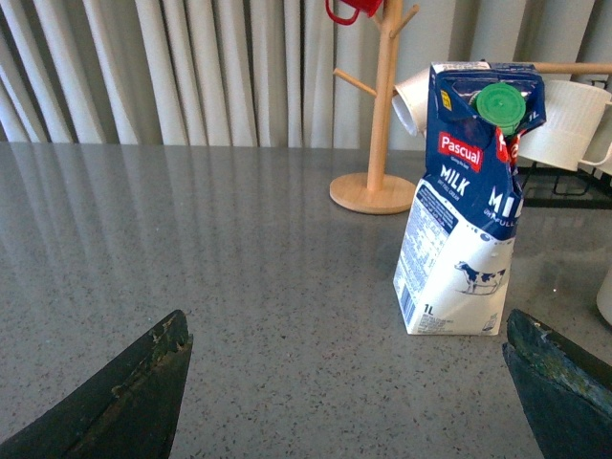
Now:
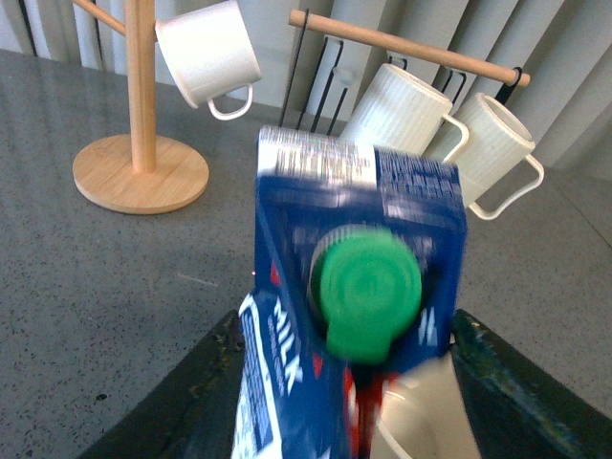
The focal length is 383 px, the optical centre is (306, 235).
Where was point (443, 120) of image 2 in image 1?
[607, 106]
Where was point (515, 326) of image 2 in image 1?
out of view
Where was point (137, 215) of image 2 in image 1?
[384, 216]
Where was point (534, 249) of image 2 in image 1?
out of view
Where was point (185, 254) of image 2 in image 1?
hidden
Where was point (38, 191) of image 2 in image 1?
[318, 210]
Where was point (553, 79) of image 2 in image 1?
out of view
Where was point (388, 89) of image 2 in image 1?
[557, 94]
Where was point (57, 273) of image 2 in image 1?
[361, 245]
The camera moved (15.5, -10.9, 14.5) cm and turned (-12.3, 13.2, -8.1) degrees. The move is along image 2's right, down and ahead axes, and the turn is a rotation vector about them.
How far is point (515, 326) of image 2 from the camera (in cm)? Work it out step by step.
In image 1: out of view, so can't triangulate
Estimated depth ≈ 37.8 cm
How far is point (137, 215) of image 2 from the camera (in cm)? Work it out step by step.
In image 1: (384, 216)
Lens distortion: small
With the camera's turn undone = (384, 216) rotated by (12.3, -13.2, 8.1) degrees = (304, 138)
Disparity in x = 304 - 137 = 167 px
Pixels from centre = 304 - 306 = -2 px
Depth = (focal length × move right - pixels from centre × move ahead) / disparity = (383 × 15.5 - (-2) × 14.5) / 167 = (5936.5 - (-29)) / 167 = 5965.5 / 167 = 35.7 cm
